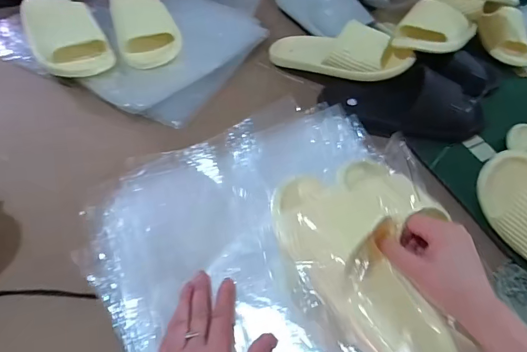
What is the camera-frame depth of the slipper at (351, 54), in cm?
71.4
